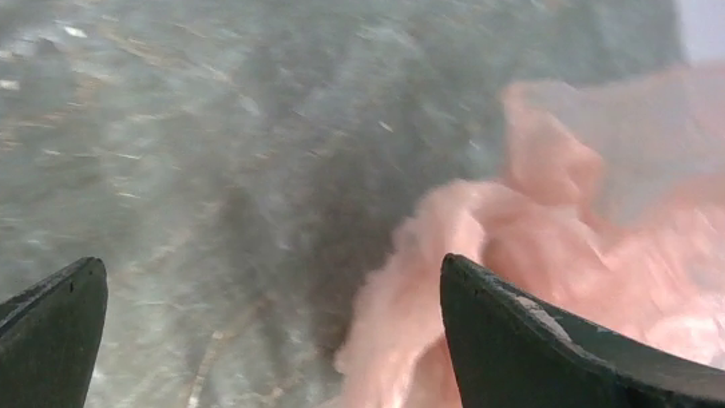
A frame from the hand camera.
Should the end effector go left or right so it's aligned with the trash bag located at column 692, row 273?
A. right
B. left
A.
